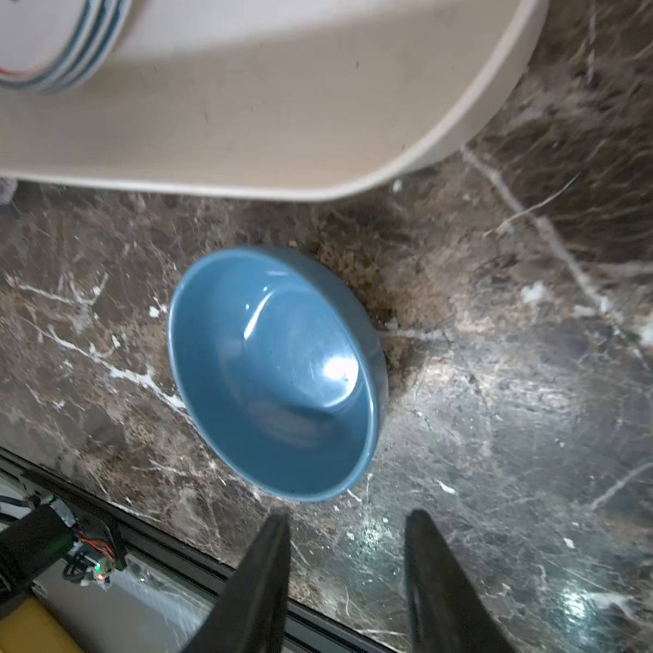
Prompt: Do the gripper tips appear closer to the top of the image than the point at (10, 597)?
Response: yes

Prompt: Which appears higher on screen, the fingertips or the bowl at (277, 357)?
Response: the bowl at (277, 357)

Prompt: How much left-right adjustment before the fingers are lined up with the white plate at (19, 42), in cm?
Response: left: 16.7 cm

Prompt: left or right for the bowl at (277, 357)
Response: left

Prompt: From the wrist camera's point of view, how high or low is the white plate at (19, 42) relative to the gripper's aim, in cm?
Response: up: 12.4 cm

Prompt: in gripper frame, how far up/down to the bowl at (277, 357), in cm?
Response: down: 2.3 cm

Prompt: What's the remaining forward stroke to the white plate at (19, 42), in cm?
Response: about 17.0 cm

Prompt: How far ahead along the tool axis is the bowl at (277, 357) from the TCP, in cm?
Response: about 11.7 cm

